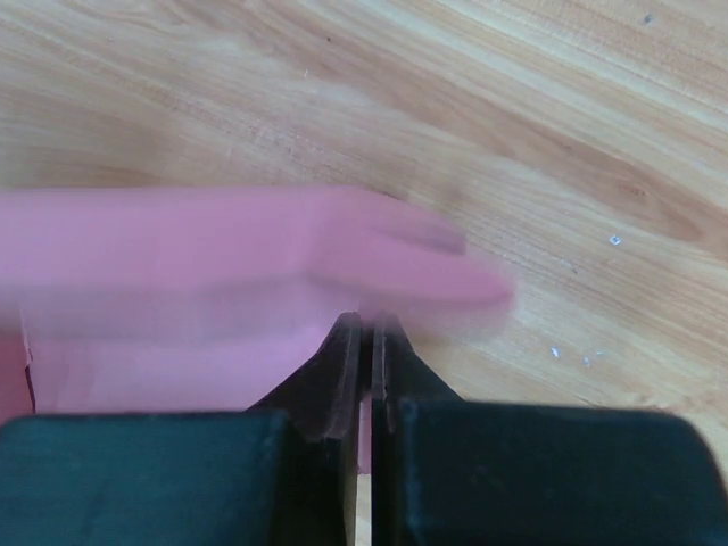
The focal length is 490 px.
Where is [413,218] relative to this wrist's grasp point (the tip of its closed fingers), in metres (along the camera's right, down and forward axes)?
(0.021, -0.034, 0.006)

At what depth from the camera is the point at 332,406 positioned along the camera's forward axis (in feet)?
0.26

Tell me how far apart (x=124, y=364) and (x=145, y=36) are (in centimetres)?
11.0

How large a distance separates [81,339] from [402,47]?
0.15 m

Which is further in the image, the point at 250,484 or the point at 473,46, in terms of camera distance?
the point at 473,46

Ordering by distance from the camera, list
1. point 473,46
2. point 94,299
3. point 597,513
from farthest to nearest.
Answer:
point 94,299
point 473,46
point 597,513

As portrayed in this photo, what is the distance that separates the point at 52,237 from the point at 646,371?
203 mm

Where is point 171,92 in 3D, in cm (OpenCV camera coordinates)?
(-6.2, -5.8, 15.5)

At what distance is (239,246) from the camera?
0.527 ft

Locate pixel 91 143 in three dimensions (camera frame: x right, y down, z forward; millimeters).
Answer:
(-90, -43, 160)

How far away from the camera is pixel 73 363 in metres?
0.17

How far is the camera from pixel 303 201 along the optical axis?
0.16 metres

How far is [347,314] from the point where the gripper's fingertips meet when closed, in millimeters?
6

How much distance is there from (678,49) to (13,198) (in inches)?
8.56

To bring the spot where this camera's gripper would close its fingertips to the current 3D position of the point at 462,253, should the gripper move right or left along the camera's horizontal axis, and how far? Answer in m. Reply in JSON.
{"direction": "right", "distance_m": 0.037}

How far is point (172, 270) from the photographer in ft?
0.54

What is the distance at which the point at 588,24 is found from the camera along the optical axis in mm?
142

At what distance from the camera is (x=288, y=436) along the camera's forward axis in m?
0.04

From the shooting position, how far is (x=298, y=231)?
158mm

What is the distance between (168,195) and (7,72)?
6.6cm

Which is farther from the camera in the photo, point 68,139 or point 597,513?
point 68,139

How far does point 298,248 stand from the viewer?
15.9 cm

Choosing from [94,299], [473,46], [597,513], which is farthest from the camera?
[94,299]

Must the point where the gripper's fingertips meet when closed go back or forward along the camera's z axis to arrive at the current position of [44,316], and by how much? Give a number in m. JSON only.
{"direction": "forward", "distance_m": 0.021}

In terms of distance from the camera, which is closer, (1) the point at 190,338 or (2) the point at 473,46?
(2) the point at 473,46

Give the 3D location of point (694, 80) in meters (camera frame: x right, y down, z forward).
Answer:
(0.098, -0.057, 0.142)

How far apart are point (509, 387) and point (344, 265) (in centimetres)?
6.8
